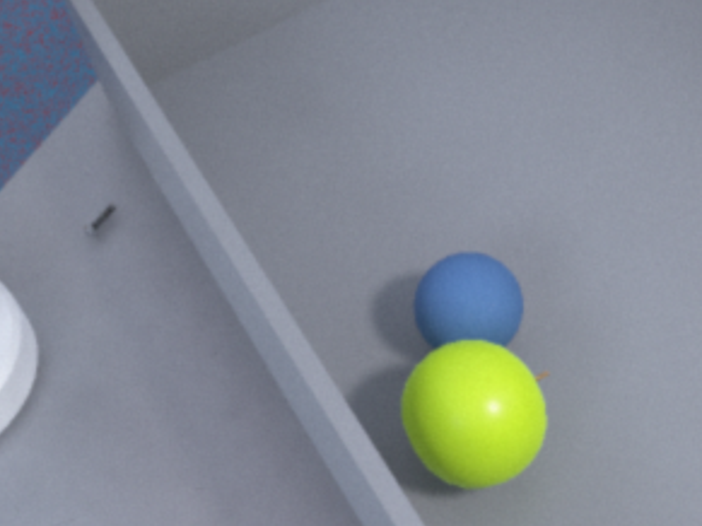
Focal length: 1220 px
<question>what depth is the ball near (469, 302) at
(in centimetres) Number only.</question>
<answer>63.7</answer>
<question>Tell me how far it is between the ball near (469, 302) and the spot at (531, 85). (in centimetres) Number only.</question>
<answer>21.5</answer>
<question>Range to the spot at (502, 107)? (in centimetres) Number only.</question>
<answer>78.7</answer>
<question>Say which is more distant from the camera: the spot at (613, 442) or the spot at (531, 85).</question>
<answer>spot at (531, 85)</answer>
